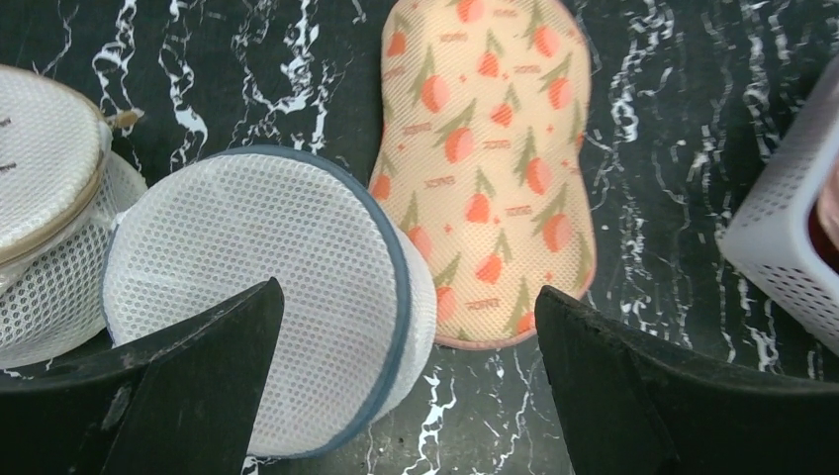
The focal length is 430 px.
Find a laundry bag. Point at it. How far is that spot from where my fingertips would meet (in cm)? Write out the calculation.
Where the fingertips would meet: at (406, 295), depth: about 14.9 cm
Laundry bag: at (68, 183), depth: about 23.2 cm
Ahead = object depth - fingertip depth = 23.2 - 14.9 = 8.3 cm
Right of the fingertips: about -18.7 cm
Down from the fingertips: about -5.1 cm
Straight-line distance = sqrt(ahead^2 + right^2 + down^2) = sqrt(8.3^2 + (-18.7)^2 + (-5.1)^2) = 21.1 cm
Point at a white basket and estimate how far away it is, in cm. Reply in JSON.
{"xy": [764, 241], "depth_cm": 33.1}
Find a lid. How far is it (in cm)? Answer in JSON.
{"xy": [53, 128], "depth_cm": 25.3}
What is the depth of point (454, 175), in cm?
31.5
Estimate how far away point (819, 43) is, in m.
0.464
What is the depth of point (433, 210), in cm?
31.2
